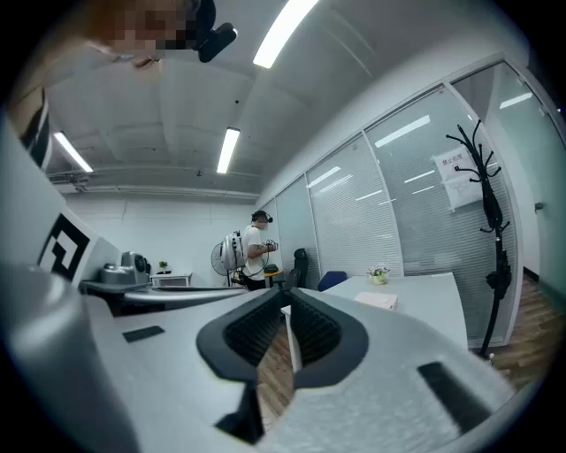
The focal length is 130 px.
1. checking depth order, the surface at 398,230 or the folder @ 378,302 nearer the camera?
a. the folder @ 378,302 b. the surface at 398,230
a. the folder @ 378,302
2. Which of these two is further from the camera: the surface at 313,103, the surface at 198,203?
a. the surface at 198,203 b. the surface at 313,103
a. the surface at 198,203
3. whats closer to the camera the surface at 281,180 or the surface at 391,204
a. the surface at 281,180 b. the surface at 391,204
b. the surface at 391,204
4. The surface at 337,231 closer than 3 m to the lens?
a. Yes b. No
a. Yes
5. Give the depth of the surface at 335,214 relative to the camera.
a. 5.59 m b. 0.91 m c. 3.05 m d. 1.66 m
d. 1.66 m
